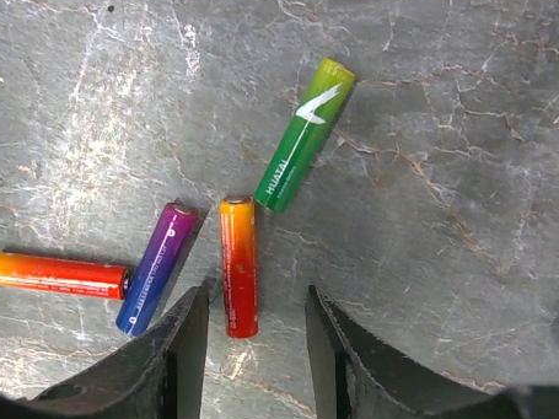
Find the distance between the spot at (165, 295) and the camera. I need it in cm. The spot at (165, 295) sits about 14.9 cm away.
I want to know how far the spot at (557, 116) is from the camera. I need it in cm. Roughly 13.9 cm from the viewpoint.
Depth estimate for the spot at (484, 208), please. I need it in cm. Depth: 14.5 cm.
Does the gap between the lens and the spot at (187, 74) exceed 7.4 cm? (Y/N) Y
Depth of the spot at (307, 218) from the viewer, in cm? The depth is 14.6 cm.
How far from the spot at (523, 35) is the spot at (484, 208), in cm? Roughly 4.8 cm in a straight line.
